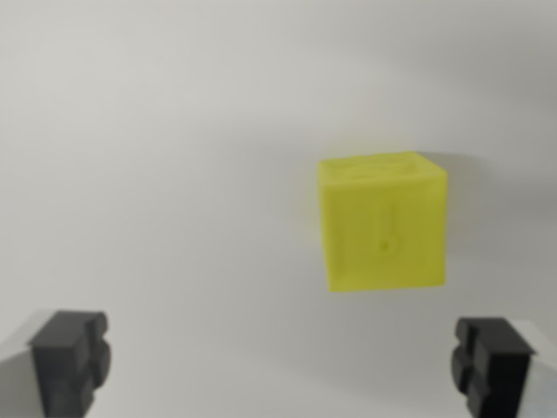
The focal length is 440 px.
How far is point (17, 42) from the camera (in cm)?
22.7
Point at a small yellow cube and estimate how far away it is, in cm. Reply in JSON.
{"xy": [384, 200], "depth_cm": 19.9}
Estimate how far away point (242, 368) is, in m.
0.280
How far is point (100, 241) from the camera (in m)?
0.257
